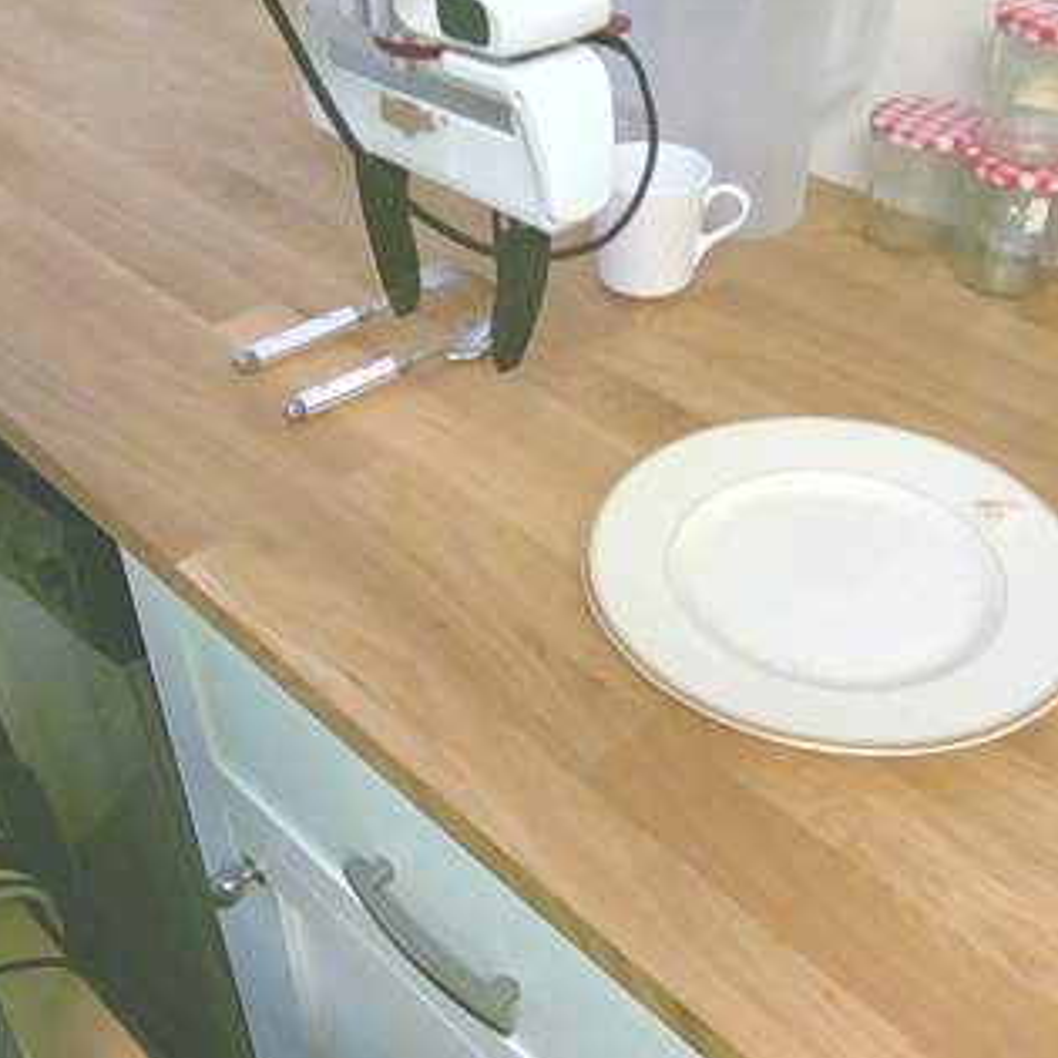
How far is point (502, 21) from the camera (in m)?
0.54
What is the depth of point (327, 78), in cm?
67.3
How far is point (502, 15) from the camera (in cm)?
53.9
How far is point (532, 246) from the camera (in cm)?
64.0
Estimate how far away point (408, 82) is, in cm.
62.9
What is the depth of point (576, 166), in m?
0.58
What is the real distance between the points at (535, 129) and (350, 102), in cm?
14.7
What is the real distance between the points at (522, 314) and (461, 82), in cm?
11.8
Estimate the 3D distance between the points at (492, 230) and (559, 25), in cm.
11.3
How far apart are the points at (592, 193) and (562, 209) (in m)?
0.02
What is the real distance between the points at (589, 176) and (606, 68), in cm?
4.6
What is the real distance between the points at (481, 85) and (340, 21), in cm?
10.2
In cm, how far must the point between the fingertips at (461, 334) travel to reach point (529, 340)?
5.1
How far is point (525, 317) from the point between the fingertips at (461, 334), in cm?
6.0
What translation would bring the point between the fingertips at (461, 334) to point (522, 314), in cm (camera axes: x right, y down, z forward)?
3.5, -0.3, -5.1
